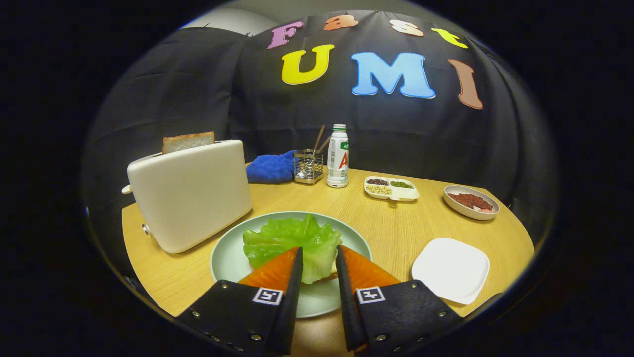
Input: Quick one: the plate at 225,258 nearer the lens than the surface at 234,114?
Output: yes
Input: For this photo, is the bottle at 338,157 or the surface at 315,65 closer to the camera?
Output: the bottle at 338,157
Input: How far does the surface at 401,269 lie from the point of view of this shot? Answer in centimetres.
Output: about 17.7 centimetres
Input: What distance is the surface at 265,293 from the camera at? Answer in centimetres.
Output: about 6.1 centimetres
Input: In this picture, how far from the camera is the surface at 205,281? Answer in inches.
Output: about 5.2 inches
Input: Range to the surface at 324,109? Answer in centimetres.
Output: about 65.1 centimetres
